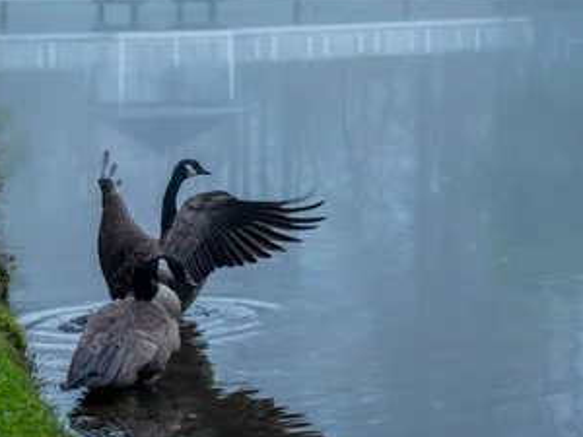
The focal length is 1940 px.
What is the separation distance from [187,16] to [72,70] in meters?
30.9

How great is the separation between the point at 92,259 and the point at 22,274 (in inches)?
29.2

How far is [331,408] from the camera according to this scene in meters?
8.85

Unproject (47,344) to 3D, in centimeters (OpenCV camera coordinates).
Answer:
(-126, 65, 1013)

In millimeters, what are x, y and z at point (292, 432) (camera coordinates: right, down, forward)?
(5, 924, 8428)

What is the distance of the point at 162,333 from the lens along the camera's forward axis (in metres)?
9.38

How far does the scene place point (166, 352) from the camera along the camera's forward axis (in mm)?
9385

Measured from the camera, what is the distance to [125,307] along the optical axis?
9309 millimetres

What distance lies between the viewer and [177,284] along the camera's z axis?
10.3m

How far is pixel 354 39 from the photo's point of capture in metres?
41.2

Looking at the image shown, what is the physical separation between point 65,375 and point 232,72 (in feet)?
69.5

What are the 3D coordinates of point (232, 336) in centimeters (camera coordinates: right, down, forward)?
(-32, 63, 1044)

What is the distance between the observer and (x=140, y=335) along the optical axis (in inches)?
362

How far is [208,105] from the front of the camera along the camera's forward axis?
2416cm

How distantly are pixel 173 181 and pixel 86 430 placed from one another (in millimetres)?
2798

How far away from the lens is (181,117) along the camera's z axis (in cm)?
2258
